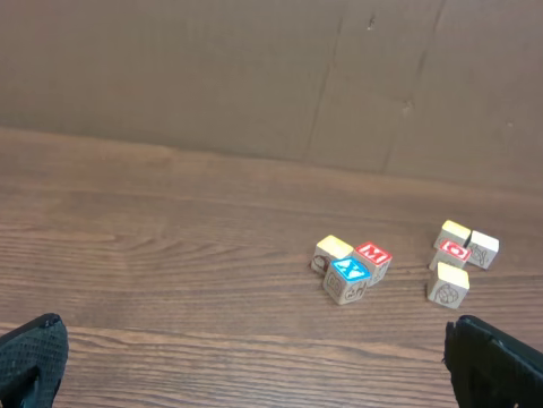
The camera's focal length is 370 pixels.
The scene depth at the spot at (x=343, y=237) is 46.2 centimeters.
The distance separating the spot at (x=343, y=237) and the spot at (x=519, y=126) is roughly 43.4 centimeters.
The spot at (x=519, y=126) appears at a camera distance of 65.7 centimeters.
The camera sees the spot at (x=333, y=86) at a depth of 59.3 centimeters.
The straight-line distance between the spot at (x=128, y=96) and the spot at (x=333, y=86) is 32.9 centimeters.
The spot at (x=28, y=154) lies at a distance from the spot at (x=410, y=189) of about 58.9 centimeters.
